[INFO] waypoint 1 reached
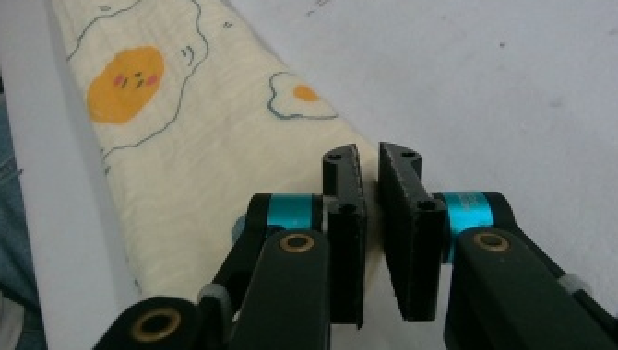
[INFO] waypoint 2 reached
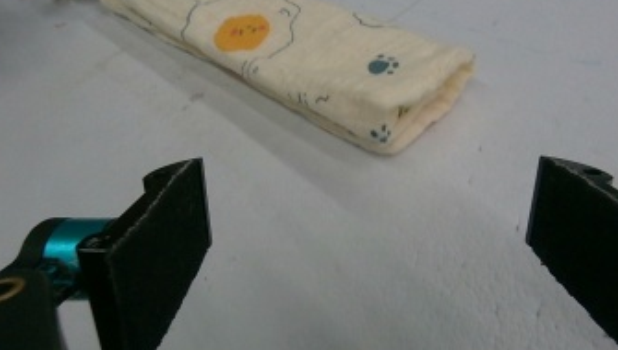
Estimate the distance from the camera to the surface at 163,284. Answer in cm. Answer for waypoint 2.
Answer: 8.0
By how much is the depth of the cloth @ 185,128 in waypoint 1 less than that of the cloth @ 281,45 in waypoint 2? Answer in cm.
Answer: 5.6
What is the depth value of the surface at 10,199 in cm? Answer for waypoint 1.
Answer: 31.1
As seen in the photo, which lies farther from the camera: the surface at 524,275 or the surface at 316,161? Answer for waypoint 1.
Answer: surface at 316,161
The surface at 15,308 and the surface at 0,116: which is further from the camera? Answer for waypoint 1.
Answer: surface at 0,116
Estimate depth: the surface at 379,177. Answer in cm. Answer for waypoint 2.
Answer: 18.0
